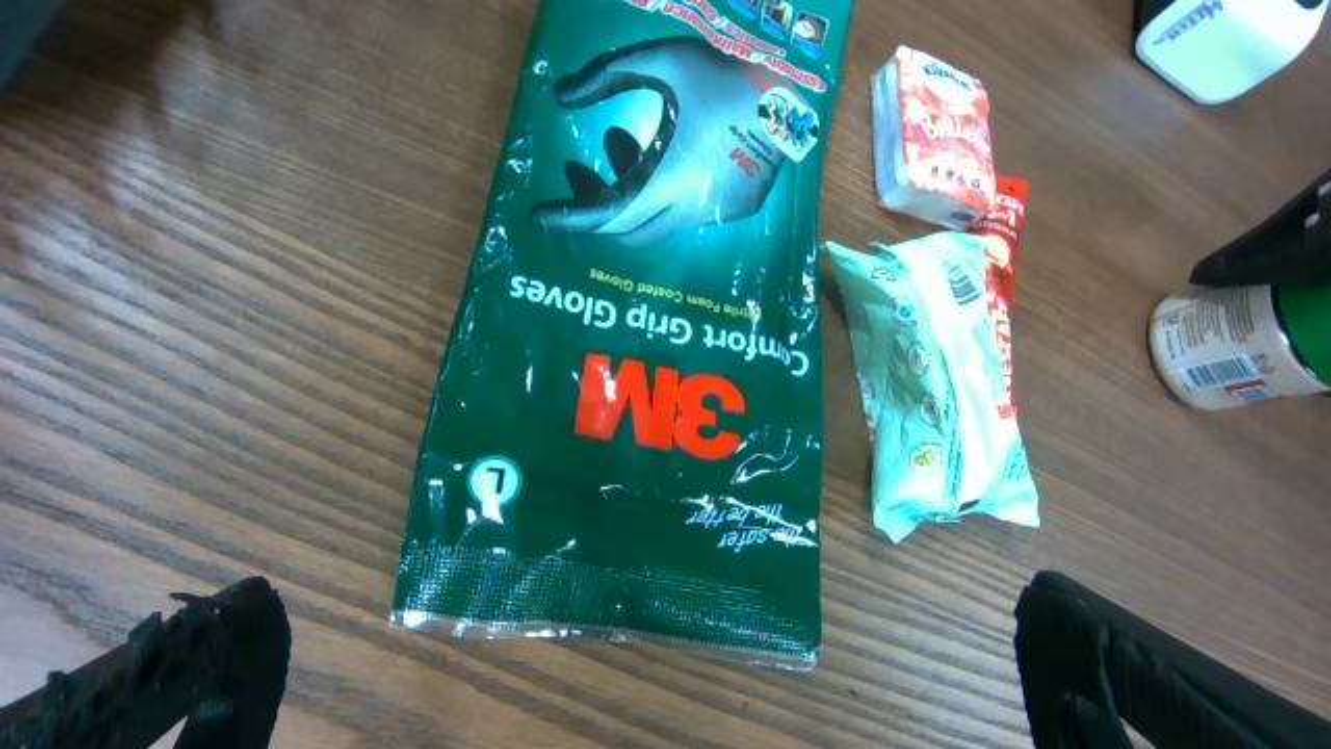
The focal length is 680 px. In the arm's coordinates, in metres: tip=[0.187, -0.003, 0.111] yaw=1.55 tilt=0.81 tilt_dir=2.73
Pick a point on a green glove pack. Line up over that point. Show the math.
Green glove pack: at (612, 519)
Going straight down, the gripper lands at: (514, 587)
Offset right in the image ≈ 0.030 m
Offset up in the image ≈ 0.022 m
Image right, in the arm's axes = (cos(yaw), sin(yaw)) = (cos(1.55), sin(1.55)) = (0.021, 1.000)
Image up, in the arm's axes = (-sin(yaw), cos(yaw)) = (-1.000, 0.021)
Move = offset right × image right + offset up × image up = 0.030 × (0.021, 1.000) + 0.022 × (-1.000, 0.021) = (-0.021, 0.030) m
New position = tip + move = (0.187, -0.003) + (-0.021, 0.030) = (0.166, 0.027) m
Distance to move = √((-0.021)² + 0.030²) = 0.037 m
Lined up already (within 0.02 m)? 0.037 ≥ 0.02, so no
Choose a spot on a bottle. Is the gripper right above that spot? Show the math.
Bottle: at (1240, 340)
Going straight down, the gripper lands at: (514, 587)
Offset right in the image ≈ 0.328 m
Offset up in the image ≈ 0.112 m
Image right, in the arm's axes = (cos(yaw), sin(yaw)) = (cos(1.55), sin(1.55)) = (0.021, 1.000)
Image up, in the arm's axes = (-sin(yaw), cos(yaw)) = (-1.000, 0.021)
Move = offset right × image right + offset up × image up = 0.328 × (0.021, 1.000) + 0.112 × (-1.000, 0.021) = (-0.105, 0.330) m
New position = tip + move = (0.187, -0.003) + (-0.105, 0.330) = (0.082, 0.327) m
Distance to move = √((-0.105)² + 0.330²) = 0.346 m
Lined up (within 0.02 m)? 0.346 ≥ 0.02, so no
